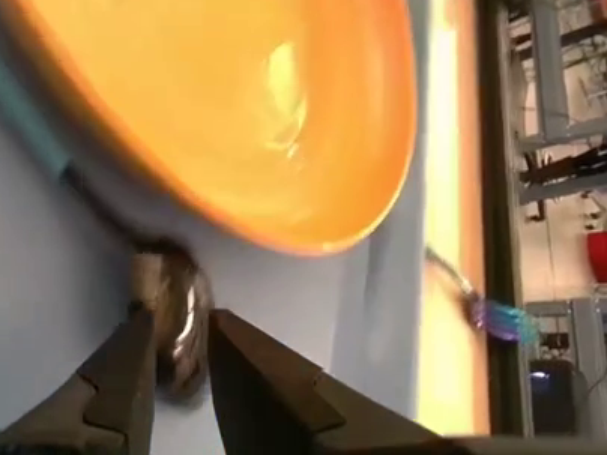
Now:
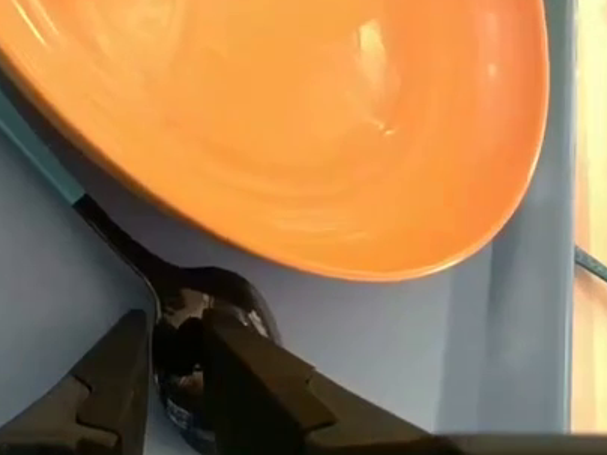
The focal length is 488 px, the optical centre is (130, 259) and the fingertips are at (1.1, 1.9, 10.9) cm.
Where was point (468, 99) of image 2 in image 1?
[360, 121]
